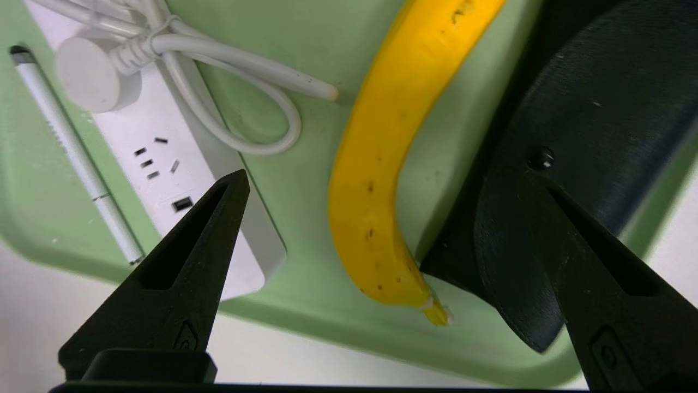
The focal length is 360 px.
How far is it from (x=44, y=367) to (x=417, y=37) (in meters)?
0.368

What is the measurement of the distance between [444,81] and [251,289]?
13.9 centimetres

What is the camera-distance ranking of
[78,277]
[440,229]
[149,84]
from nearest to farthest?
[149,84] → [440,229] → [78,277]

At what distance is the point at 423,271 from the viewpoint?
0.648 feet

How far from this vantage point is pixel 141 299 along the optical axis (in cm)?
7.0

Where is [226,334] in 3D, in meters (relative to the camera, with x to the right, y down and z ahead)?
(-0.087, 0.094, 0.244)

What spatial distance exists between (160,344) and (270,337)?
0.188 metres

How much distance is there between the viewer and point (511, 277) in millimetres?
164

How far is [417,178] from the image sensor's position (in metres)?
0.188

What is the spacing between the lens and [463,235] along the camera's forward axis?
0.175 metres

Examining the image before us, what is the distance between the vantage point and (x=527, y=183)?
0.364 feet

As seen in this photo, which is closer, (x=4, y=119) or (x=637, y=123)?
(x=637, y=123)

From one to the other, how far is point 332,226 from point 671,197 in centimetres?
16.5

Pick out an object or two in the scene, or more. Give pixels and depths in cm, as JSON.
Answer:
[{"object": "black case", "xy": [588, 109], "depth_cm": 13.5}, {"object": "power strip", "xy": [185, 180], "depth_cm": 17.3}]

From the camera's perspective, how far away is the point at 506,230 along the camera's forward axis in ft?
0.517

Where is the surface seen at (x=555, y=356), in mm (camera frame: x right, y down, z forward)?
(121, 94, 209)

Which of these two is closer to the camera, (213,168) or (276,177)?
(213,168)

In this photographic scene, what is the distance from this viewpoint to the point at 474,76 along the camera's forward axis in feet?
0.552
